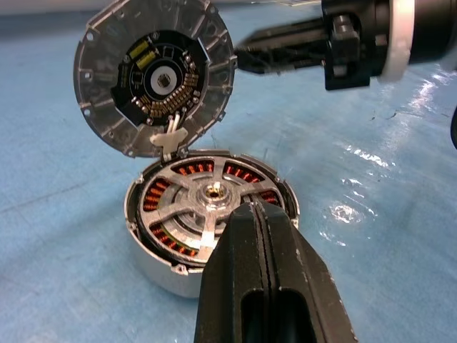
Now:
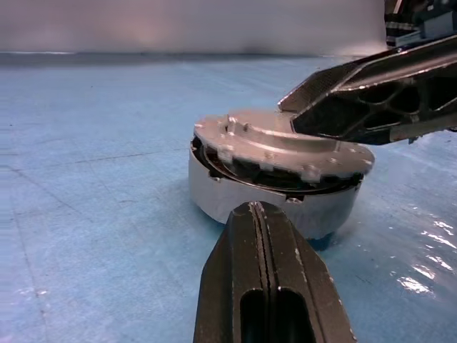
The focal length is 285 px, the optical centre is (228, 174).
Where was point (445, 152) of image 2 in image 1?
[371, 131]
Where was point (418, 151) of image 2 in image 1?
[349, 134]
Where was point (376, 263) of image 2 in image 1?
hidden
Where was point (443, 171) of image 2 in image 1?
[369, 155]
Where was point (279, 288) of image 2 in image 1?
on the gripper
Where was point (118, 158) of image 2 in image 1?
[51, 197]
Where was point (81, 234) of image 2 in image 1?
[29, 314]
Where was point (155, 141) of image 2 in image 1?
[89, 163]
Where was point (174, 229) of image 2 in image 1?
[127, 284]
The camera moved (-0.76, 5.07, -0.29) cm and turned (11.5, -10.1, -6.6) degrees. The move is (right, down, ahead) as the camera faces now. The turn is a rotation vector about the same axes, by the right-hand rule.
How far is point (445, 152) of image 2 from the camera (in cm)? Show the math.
Match in image 1: (371, 131)
Lens distortion: small
Without the rotation = (371, 131) rotated by (-11.5, 10.1, 6.6) degrees = (441, 209)
Parallax in y = 209 - 152 = 57 px
Pixels from centre = 209 - 174 = 35 px
Depth = (focal length · move down - pixels from centre · move ahead) / parallax = (285 · 5.07 - 35 · (-0.29)) / 57 = (1444.95 - (-10.15)) / 57 = 1455.1 / 57 = 25.5 cm
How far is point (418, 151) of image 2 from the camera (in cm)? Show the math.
Match in image 1: (349, 134)
Lens distortion: small
Without the rotation = (349, 134) rotated by (-11.5, 10.1, 6.6) degrees = (414, 209)
Parallax in y = 209 - 151 = 58 px
Pixels from centre = 209 - 174 = 35 px
Depth = (focal length · move down - pixels from centre · move ahead) / parallax = (285 · 5.07 - 35 · (-0.29)) / 58 = (1444.95 - (-10.15)) / 58 = 1455.1 / 58 = 25.1 cm
